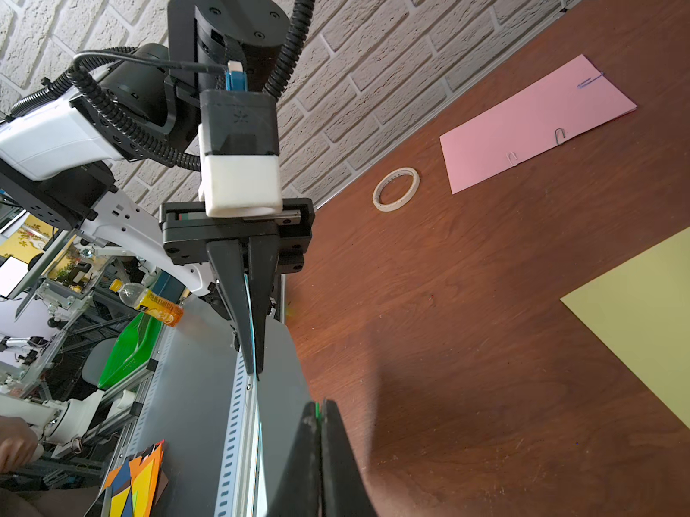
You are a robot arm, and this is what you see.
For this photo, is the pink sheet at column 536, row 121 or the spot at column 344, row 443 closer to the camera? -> the spot at column 344, row 443
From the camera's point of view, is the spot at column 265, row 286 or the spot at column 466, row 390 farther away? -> the spot at column 466, row 390
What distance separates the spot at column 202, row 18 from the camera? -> about 17.7 centimeters
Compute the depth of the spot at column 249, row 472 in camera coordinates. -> about 41.3 centimeters
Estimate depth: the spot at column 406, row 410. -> about 33.1 centimeters
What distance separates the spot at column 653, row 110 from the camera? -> about 34.5 centimeters
